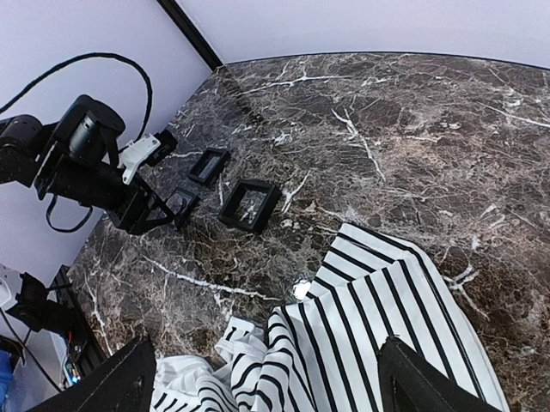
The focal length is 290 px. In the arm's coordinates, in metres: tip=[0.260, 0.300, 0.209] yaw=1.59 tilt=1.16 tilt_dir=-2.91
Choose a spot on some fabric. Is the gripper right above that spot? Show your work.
Fabric: at (376, 289)
Spot straight below the gripper: (361, 379)
Offset right in the image ≈ 0.027 m
Offset up in the image ≈ 0.083 m
Image right, in the arm's axes = (cos(yaw), sin(yaw)) = (cos(1.59), sin(1.59)) = (-0.019, 1.000)
Image up, in the arm's axes = (-sin(yaw), cos(yaw)) = (-1.000, -0.019)
Move = offset right × image right + offset up × image up = 0.027 × (-0.019, 1.000) + 0.083 × (-1.000, -0.019) = (-0.084, 0.025) m
New position = tip + move = (0.260, 0.300) + (-0.084, 0.025) = (0.176, 0.325) m
Distance to move = √((-0.084)² + 0.025²) = 0.088 m
Lined up (within 0.02 m)? 0.088 ≥ 0.02, so no
